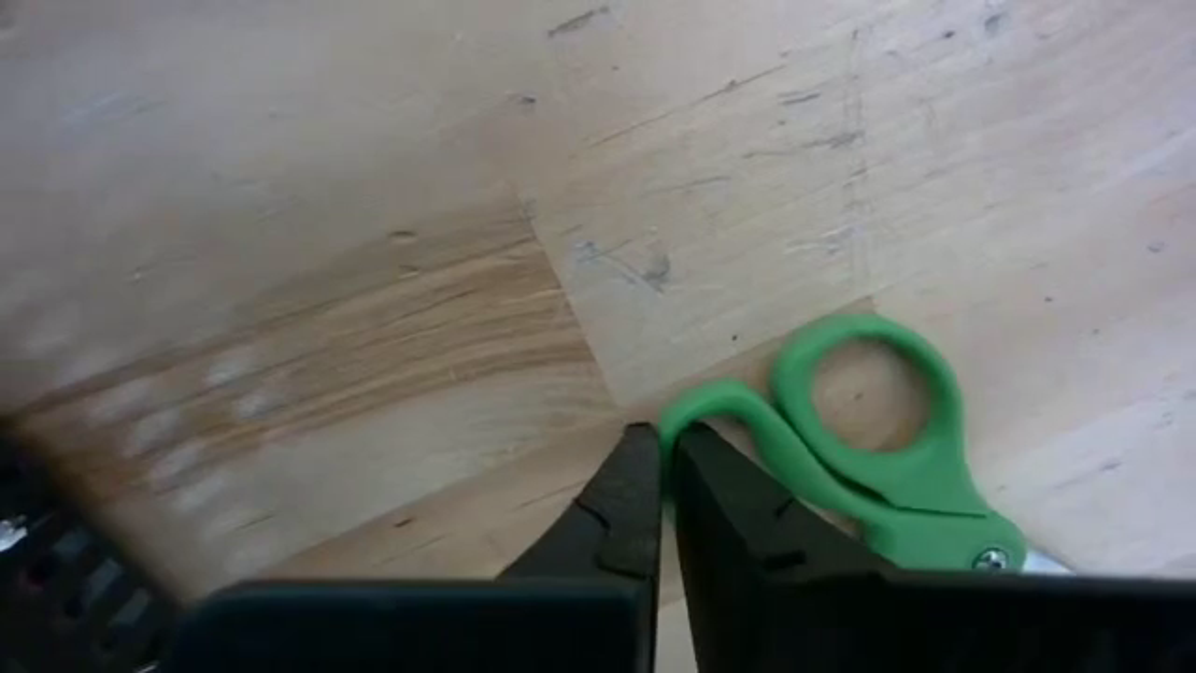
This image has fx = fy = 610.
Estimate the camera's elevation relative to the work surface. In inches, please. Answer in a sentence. It's 3.7 in up.
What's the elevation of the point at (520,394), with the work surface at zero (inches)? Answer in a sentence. It's 0.0 in up.
